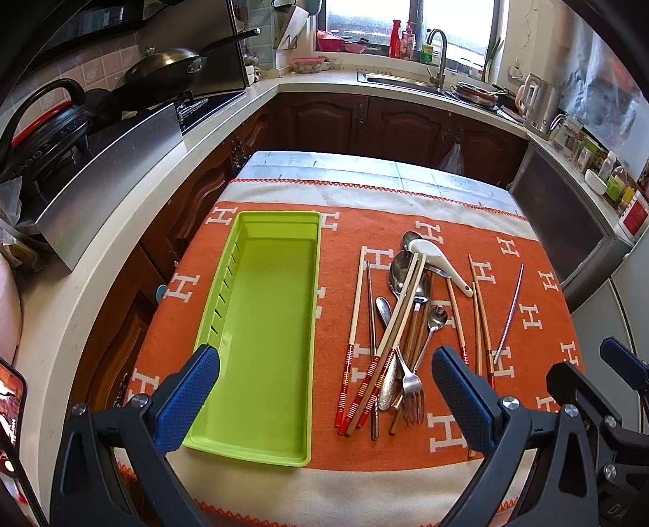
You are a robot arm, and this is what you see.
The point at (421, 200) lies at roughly 44.5 cm from the camera.
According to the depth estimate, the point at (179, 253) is 42.9 cm from the camera.
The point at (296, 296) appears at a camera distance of 30.5 cm.
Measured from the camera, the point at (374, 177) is 49.5 cm away.
